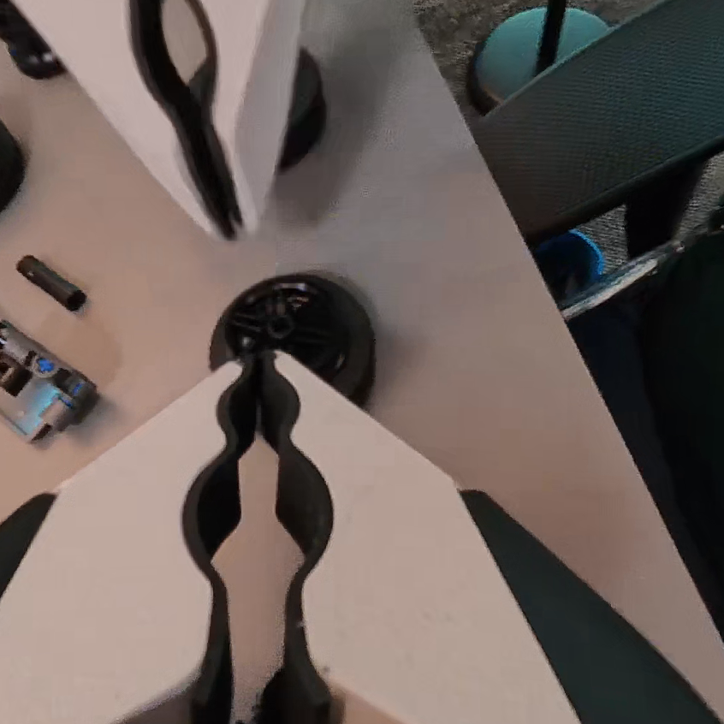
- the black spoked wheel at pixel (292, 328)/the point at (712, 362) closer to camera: The black spoked wheel at pixel (292, 328)
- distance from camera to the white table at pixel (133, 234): 0.213 m
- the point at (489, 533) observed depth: 0.089 m
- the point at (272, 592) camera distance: 0.164 m
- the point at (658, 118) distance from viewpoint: 0.397 m
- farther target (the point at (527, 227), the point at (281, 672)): The point at (527, 227)
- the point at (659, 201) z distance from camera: 0.453 m
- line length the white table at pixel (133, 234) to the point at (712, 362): 0.204 m
